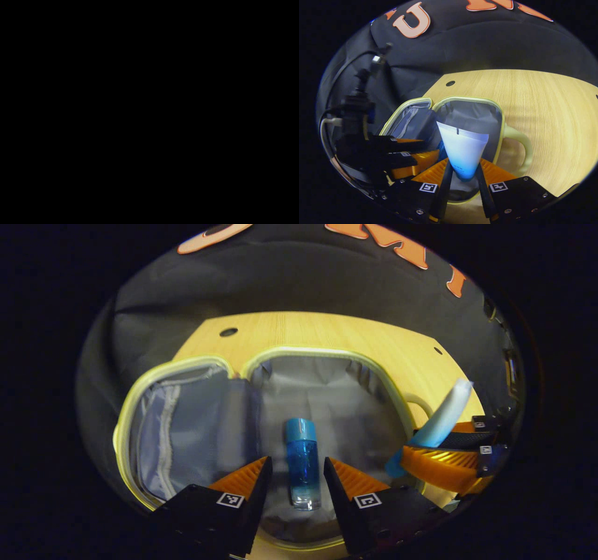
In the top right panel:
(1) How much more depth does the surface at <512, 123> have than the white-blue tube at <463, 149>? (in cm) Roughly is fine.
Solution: 13
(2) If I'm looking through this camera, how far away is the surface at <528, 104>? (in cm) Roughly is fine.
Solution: 23
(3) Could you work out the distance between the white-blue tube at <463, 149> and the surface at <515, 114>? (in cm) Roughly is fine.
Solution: 23
